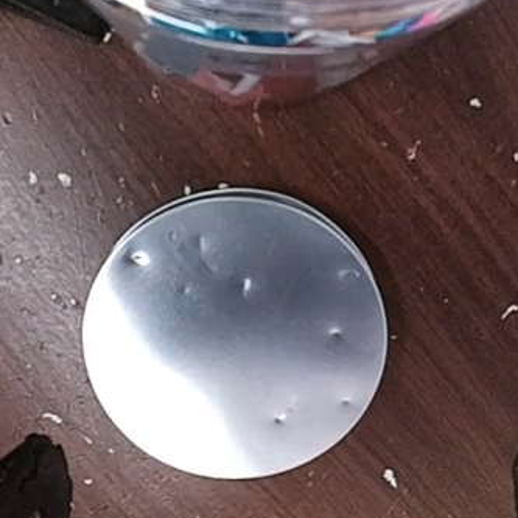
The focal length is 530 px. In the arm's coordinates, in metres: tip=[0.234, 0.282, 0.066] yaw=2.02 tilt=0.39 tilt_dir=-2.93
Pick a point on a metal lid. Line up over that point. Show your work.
Metal lid: pixel (237, 329)
Going straight down, the gripper lands at: (273, 383)
Error right in the image ≈ -0.009 m
Error up in the image ≈ 0.016 m
Image right, in the arm's axes = (cos(yaw), sin(yaw)) = (cos(2.02), sin(2.02)) = (-0.434, 0.901)
Image up, in the arm's axes = (-sin(yaw), cos(yaw)) = (-0.901, -0.434)
Move = error right × image right + error up × image up = -0.009 × (-0.434, 0.901) + 0.016 × (-0.901, -0.434) = (-0.011, -0.015) m
Target = tip + move = (0.234, 0.282) + (-0.011, -0.015) = (0.223, 0.267) m
Distance to move = √((-0.011)² + (-0.015)²) = 0.019 m
Lined up before the move (within 0.02 m)? 0.019 < 0.02, so yes
